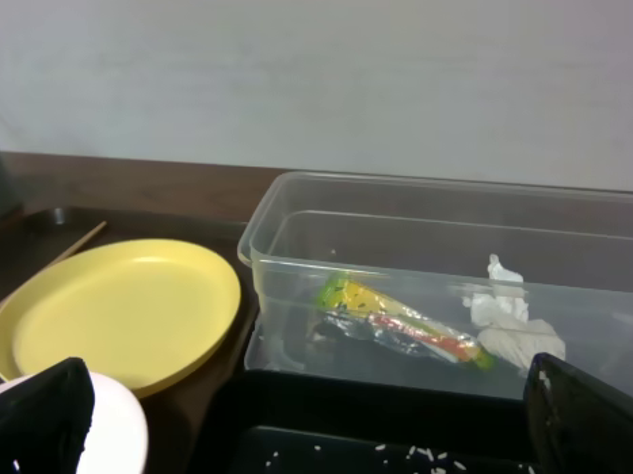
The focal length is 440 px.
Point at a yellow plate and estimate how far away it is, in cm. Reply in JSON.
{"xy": [121, 312], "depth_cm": 35.9}
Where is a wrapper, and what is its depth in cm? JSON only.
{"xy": [399, 318], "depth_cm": 28.0}
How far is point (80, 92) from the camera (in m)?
0.628
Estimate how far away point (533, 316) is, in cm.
24.8
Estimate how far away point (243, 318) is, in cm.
34.9
